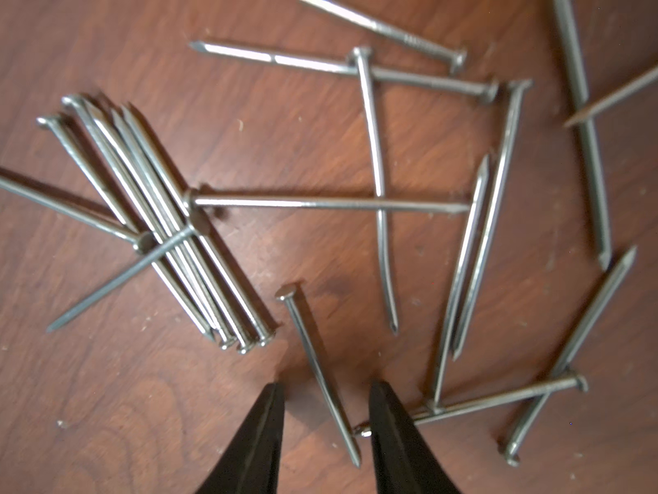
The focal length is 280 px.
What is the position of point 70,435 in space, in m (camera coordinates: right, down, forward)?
(-0.102, 0.069, 0.109)

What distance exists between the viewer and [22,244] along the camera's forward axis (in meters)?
0.085

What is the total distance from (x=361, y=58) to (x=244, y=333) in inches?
3.10

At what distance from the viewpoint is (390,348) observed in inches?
3.52

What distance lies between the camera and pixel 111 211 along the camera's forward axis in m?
0.081

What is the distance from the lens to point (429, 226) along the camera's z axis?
0.252 feet

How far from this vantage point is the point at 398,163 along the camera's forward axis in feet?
0.237

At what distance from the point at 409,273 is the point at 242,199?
51mm

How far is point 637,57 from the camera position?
6.3 cm

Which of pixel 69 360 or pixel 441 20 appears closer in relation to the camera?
pixel 441 20

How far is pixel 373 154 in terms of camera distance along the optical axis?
70 mm

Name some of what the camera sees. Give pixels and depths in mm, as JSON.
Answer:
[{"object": "single nail", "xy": [319, 372], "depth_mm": 92}]

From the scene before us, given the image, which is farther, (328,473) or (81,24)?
(328,473)

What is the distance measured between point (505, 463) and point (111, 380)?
5.69 inches

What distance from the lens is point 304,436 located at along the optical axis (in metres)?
0.102

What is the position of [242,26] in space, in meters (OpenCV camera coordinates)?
(-0.021, -0.049, 0.065)

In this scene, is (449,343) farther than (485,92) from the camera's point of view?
Yes

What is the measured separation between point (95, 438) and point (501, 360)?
15.2 centimetres
